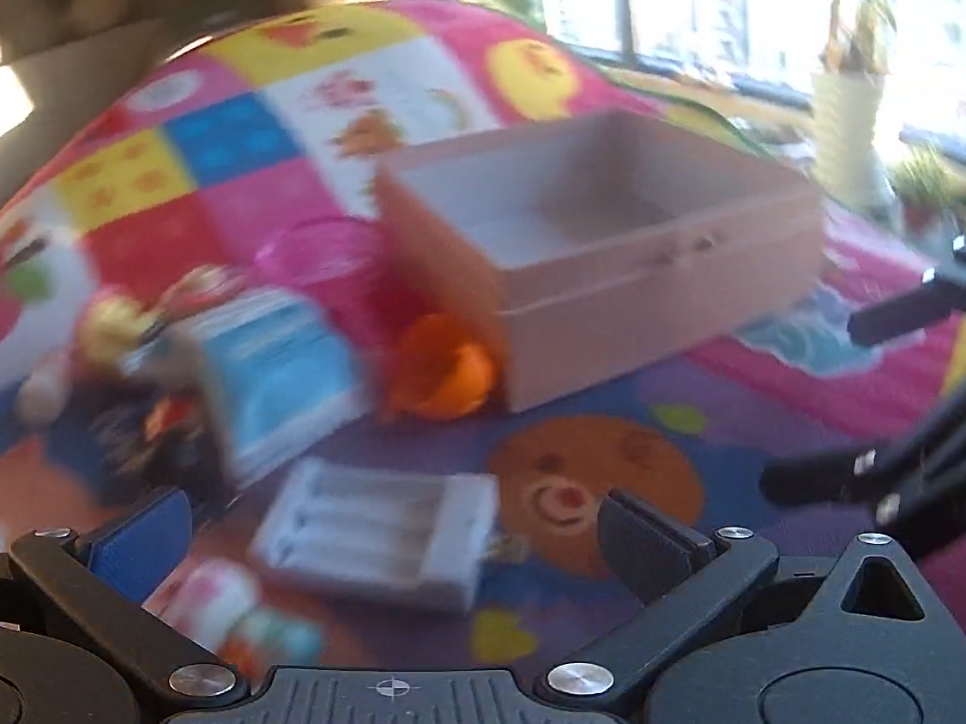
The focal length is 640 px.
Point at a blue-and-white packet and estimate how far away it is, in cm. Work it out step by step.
Pixel: (277, 381)
Edges: (207, 406), (348, 344)
Apparent size = sqrt((348 - 207)^2 + (406 - 344)^2) = 154 px
Real size: about 6.6 cm
Depth = focal length * real size / apparent size = 640 * 6.6 / 154 = 27.4 cm
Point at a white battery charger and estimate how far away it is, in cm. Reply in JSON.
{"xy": [379, 544], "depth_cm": 20.7}
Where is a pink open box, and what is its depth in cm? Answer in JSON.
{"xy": [604, 251], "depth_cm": 24.6}
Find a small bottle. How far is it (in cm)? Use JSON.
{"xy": [226, 604], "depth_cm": 16.9}
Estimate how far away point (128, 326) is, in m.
0.32
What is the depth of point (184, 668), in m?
0.06
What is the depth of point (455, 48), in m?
0.61
